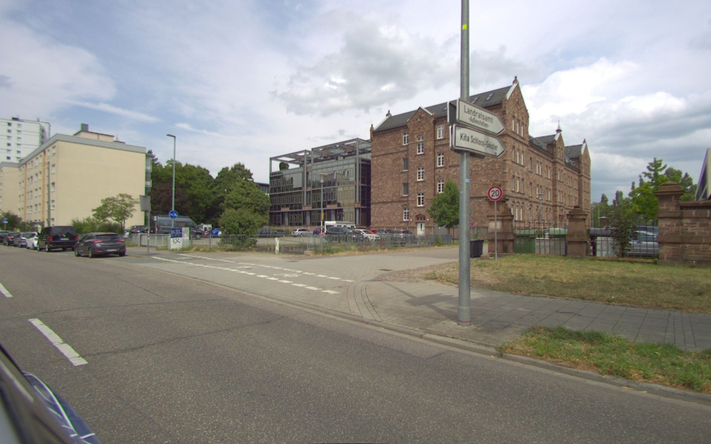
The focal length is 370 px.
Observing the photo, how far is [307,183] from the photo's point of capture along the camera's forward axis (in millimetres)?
73853

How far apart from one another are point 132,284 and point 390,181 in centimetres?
5127

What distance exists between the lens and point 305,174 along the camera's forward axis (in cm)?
7370

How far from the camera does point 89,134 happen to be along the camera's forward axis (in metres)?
63.1

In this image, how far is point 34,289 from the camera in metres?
8.97

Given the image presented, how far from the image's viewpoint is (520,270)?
12113mm

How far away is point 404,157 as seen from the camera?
57614 mm

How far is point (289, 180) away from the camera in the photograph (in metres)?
76.6

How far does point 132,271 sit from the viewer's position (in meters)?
13.6

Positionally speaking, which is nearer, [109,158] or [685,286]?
[685,286]

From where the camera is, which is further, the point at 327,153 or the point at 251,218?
the point at 327,153

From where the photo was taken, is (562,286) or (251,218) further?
(251,218)

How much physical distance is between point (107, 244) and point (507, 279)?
71.0 ft

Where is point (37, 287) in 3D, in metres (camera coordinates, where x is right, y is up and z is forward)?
(-7.83, -1.62, 9.27)

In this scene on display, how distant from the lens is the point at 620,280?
9271 millimetres

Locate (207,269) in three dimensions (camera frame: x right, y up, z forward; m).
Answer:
(-5.53, -1.82, 14.31)

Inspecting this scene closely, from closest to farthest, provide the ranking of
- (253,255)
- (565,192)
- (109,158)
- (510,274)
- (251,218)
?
(510,274) < (253,255) < (251,218) < (109,158) < (565,192)

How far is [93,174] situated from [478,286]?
68.2 meters

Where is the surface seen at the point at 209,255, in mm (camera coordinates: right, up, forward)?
(-8652, -2058, 22725)

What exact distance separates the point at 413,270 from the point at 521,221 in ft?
19.8

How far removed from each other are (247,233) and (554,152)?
59895mm

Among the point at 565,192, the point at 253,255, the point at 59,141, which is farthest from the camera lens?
the point at 565,192

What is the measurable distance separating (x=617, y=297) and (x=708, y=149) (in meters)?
68.1
